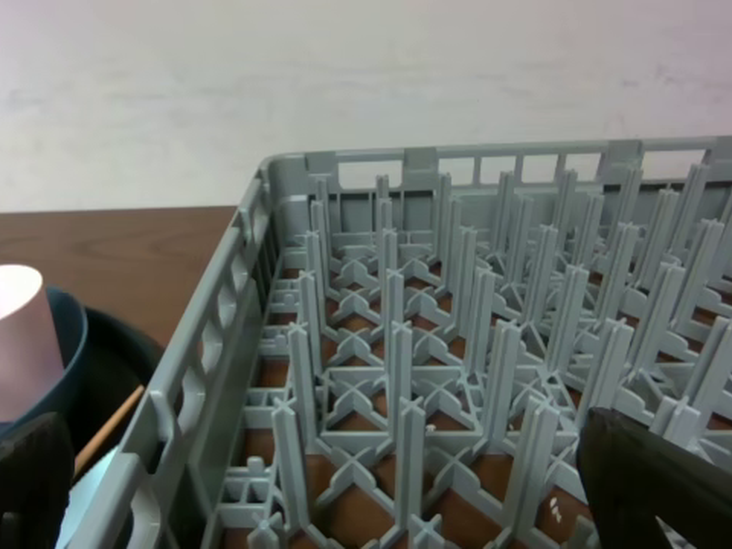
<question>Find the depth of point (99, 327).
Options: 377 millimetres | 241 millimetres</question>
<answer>377 millimetres</answer>
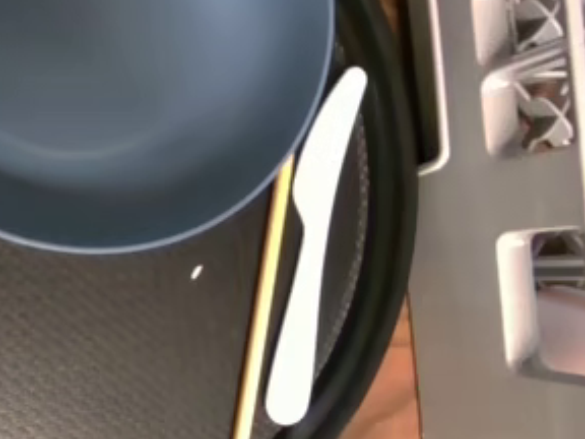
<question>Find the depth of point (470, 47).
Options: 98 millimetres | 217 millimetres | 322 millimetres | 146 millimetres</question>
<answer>322 millimetres</answer>
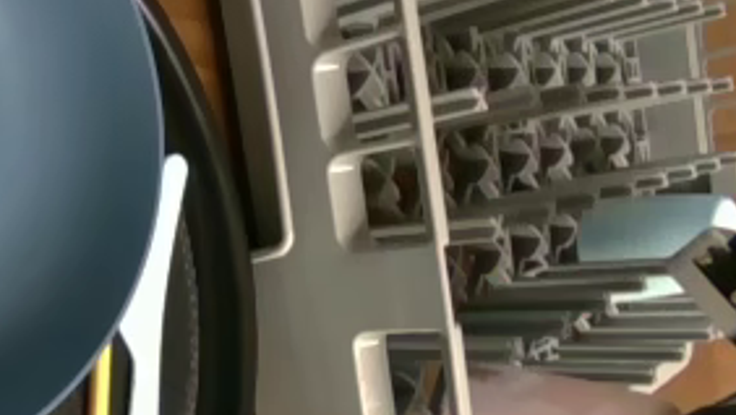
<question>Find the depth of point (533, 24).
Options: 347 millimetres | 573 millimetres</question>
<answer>573 millimetres</answer>
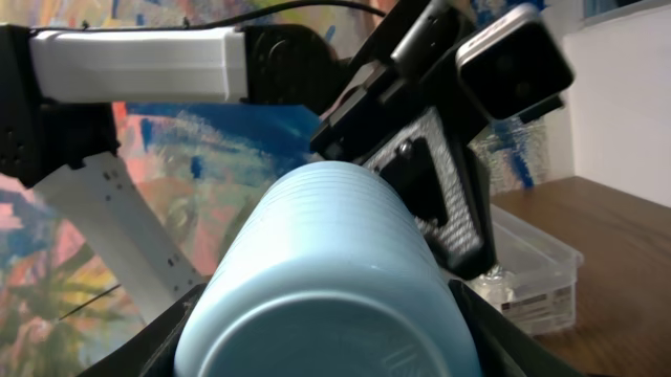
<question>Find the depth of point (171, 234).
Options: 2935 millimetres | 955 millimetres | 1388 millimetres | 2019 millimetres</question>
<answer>955 millimetres</answer>
